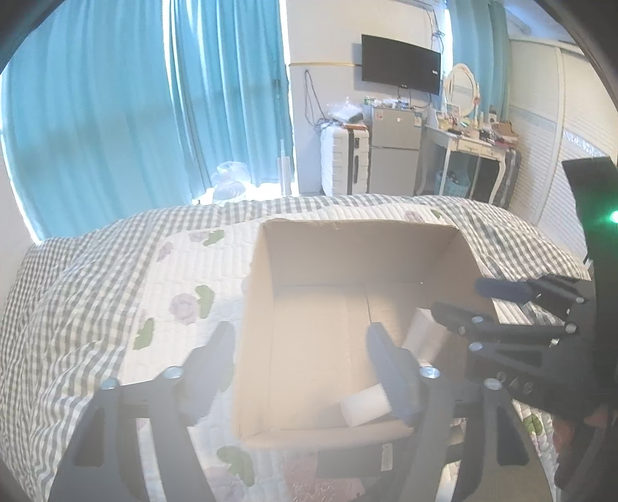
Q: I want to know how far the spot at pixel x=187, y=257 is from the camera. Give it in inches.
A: 13.2 inches
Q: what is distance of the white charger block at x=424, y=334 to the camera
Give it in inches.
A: 7.0 inches
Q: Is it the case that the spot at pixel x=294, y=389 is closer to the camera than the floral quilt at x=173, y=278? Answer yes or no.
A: yes
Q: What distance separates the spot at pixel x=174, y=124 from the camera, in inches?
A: 56.8 inches
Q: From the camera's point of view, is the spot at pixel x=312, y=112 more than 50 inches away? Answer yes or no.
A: yes
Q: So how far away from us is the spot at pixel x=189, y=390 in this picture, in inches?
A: 2.6 inches
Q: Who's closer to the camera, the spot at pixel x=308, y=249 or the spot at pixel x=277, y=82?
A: the spot at pixel x=308, y=249
